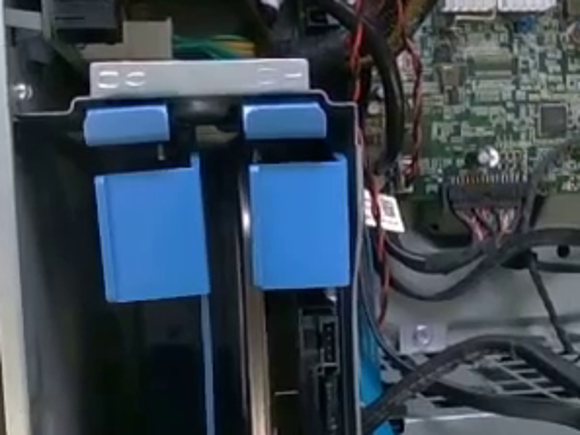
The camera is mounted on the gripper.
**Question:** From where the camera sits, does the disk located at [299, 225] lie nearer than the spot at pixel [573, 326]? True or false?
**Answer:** true

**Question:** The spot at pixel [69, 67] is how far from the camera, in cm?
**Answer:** 18.1cm

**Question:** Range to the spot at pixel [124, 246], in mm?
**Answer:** 156mm

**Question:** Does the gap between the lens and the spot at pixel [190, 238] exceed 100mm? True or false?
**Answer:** true

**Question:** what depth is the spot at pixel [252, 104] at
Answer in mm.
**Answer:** 161mm

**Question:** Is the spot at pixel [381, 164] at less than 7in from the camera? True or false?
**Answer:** false

